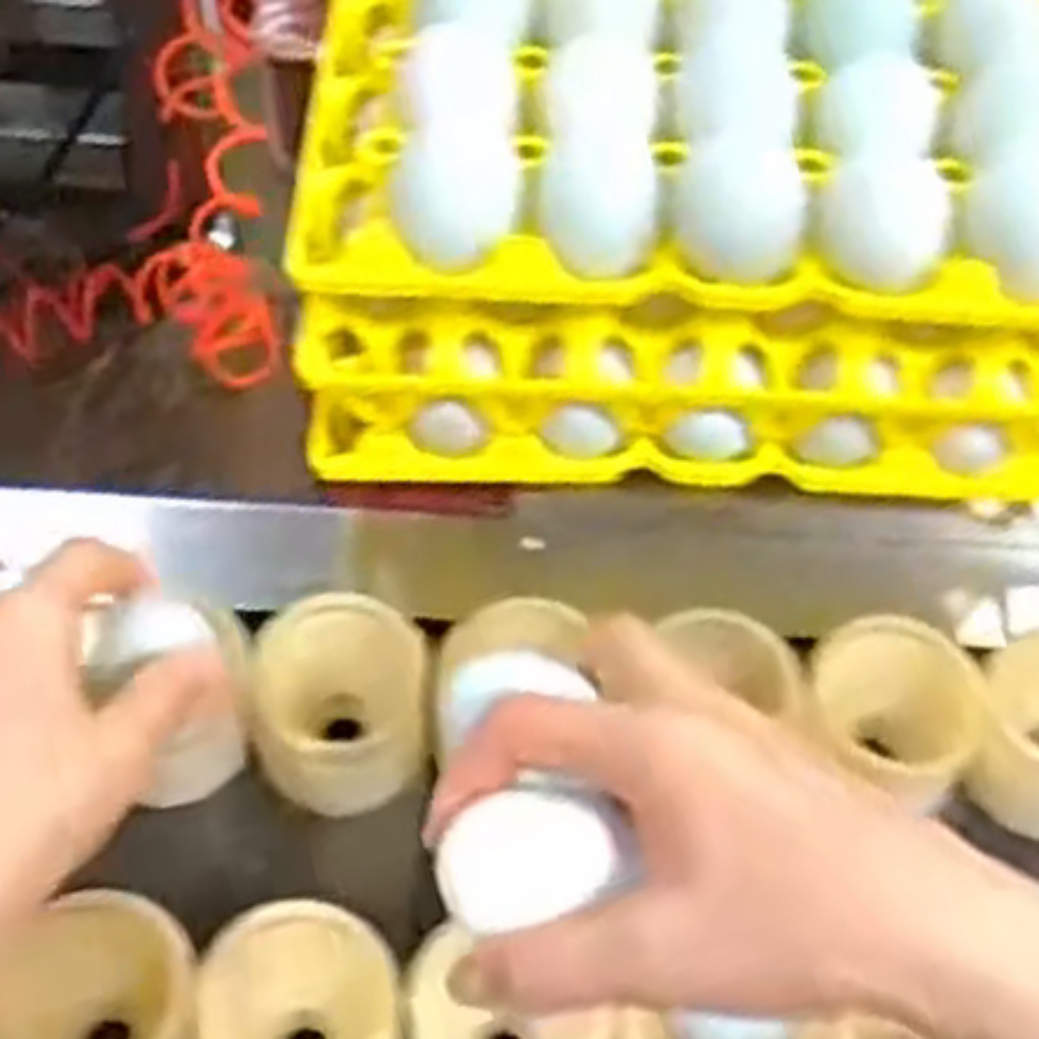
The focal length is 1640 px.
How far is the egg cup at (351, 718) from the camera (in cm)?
56.5
